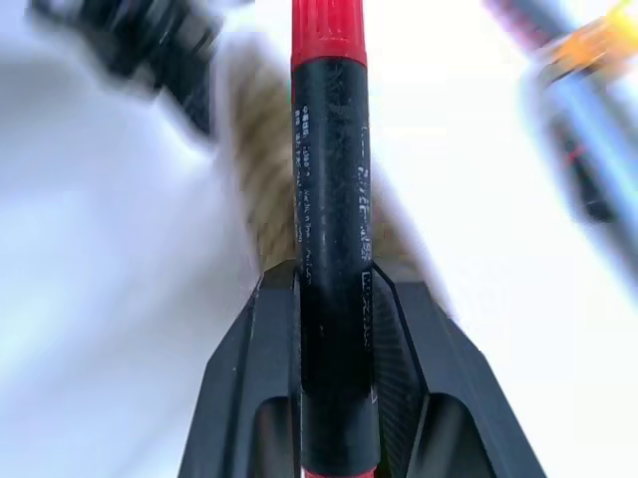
the surface at 331,404 depth from viewpoint - 3.4 inches.
the marker near 329,200 depth from viewpoint - 3.4 inches.
the surface at 359,268 depth from viewpoint - 3.4 inches.
the surface at 445,317 depth from viewpoint - 2.7 inches.
the surface at 328,124 depth from viewpoint - 3.4 inches.
